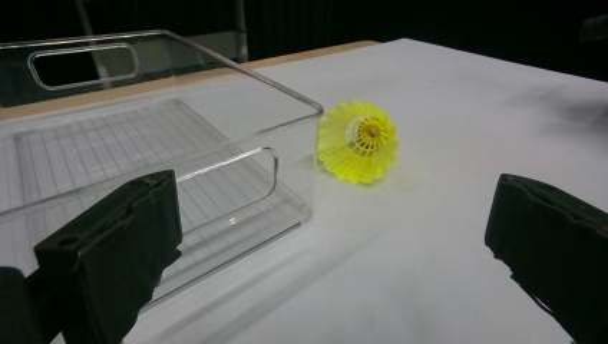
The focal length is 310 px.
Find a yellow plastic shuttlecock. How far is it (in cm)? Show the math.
Location: (357, 139)
Opposite edges: (358, 101), (358, 182)
Apparent size = 182 - 101 = 81 px
True size: about 6.4 cm
Distance from the camera = focal length * true size / apparent size = 310 * 6.4 / 81 = 24.5 cm
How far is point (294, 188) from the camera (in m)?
0.183
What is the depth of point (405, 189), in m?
0.244
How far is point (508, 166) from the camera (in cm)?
27.6
